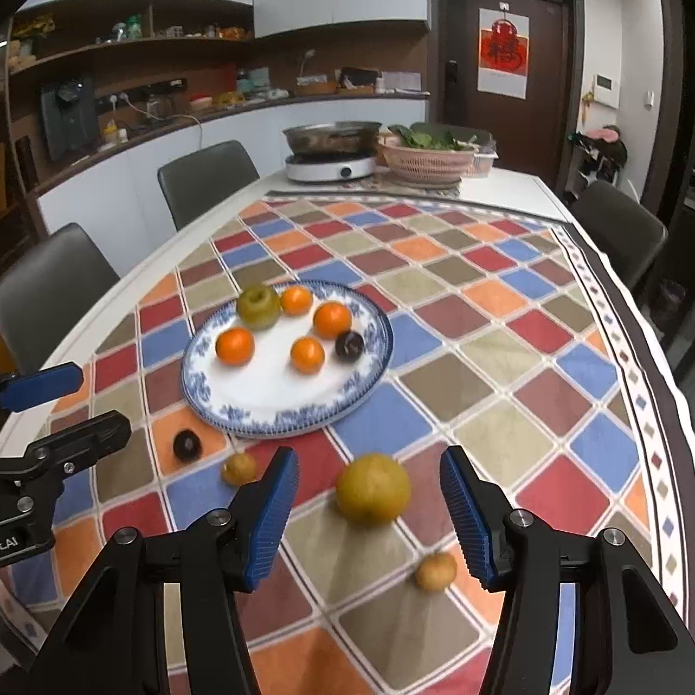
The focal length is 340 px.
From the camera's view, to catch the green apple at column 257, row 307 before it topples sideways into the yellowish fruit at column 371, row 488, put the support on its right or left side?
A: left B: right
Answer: B: right
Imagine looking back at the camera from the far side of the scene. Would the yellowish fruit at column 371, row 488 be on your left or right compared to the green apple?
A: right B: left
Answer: B: left
